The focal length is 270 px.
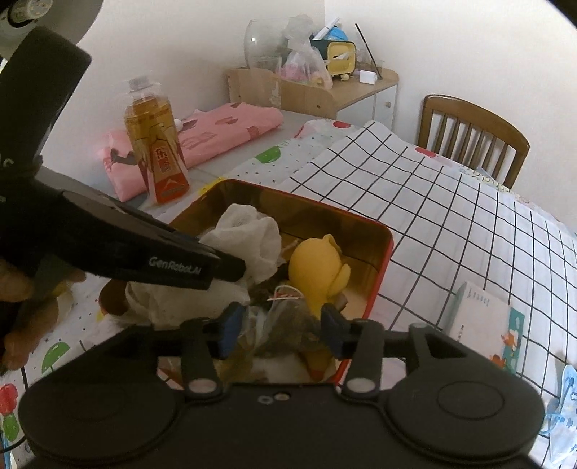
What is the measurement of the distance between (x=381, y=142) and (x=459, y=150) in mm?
712

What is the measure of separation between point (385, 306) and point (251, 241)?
13.7cm

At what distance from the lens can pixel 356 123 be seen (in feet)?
2.24

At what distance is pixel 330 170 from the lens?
0.39m

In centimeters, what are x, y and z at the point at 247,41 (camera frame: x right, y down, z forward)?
(-9.5, -53.8, 55.0)

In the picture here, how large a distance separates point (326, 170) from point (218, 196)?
184 millimetres

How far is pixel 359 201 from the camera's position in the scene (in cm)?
34.2

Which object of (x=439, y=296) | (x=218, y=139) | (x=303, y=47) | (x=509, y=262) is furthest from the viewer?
(x=303, y=47)

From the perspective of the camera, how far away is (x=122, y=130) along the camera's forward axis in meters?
0.49

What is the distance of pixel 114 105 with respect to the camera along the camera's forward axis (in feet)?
1.50

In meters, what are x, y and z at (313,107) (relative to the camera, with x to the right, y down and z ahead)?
(0.070, -0.328, 0.570)

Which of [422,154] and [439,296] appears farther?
[422,154]

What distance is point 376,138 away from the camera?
1.419ft

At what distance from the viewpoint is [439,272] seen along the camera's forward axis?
0.25 m

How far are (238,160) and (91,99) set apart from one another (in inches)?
15.10

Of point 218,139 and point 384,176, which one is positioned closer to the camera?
point 384,176

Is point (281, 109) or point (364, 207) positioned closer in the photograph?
point (364, 207)

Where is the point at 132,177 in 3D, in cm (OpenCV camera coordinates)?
(-24.8, -11.3, 38.0)

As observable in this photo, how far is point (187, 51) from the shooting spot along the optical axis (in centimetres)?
52.5

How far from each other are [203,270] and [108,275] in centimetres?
5.0

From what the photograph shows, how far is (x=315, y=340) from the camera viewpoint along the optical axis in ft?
0.55

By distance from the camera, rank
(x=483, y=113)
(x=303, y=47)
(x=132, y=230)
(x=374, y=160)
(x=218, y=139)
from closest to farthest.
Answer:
(x=132, y=230) < (x=374, y=160) < (x=218, y=139) < (x=303, y=47) < (x=483, y=113)

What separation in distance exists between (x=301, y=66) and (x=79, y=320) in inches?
28.13
